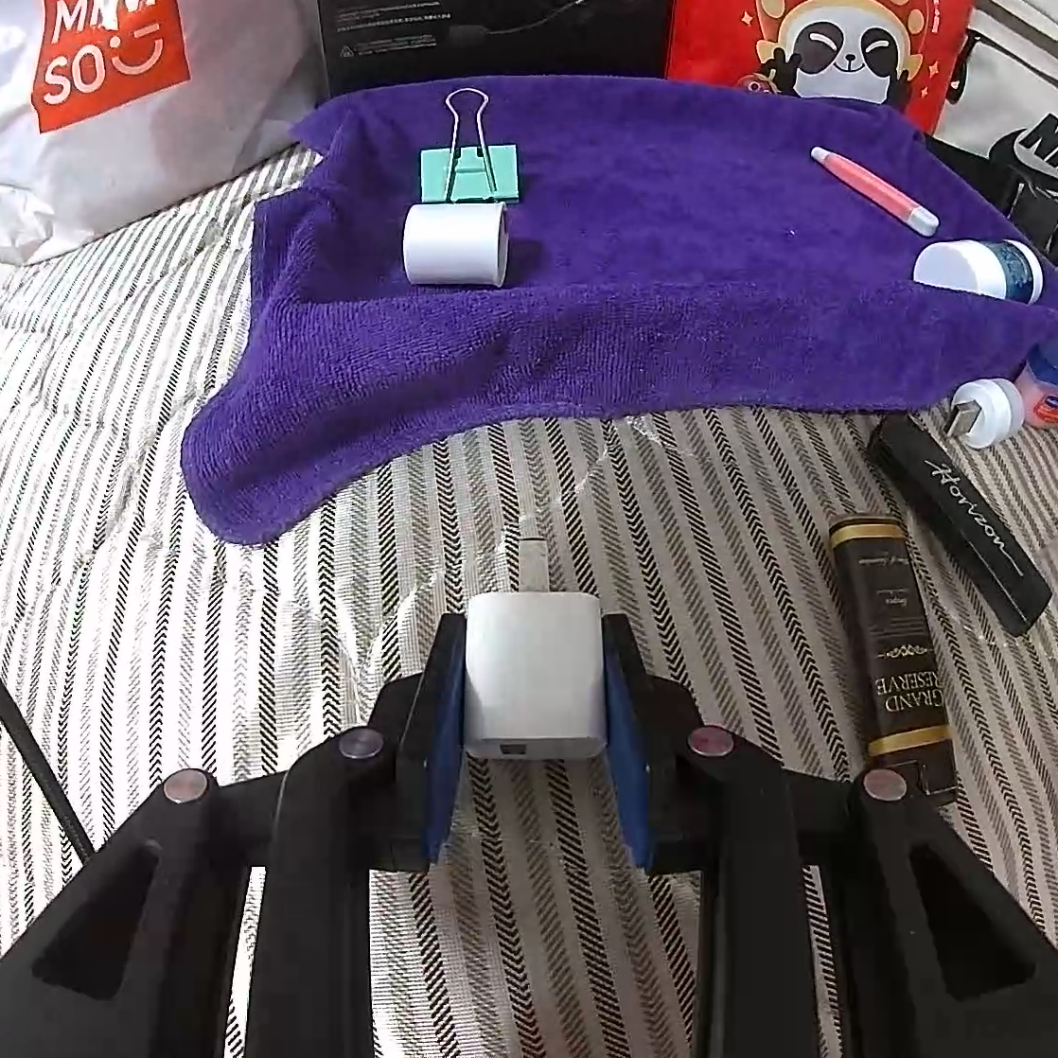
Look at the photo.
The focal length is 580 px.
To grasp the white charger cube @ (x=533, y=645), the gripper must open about 2.5 centimetres.
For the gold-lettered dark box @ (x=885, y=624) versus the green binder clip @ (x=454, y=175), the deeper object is the green binder clip.
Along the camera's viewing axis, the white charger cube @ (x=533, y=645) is 10.3 centimetres out.
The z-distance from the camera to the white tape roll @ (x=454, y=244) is 17.3 centimetres.
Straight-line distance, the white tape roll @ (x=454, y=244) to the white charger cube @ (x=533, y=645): 13.0 centimetres.
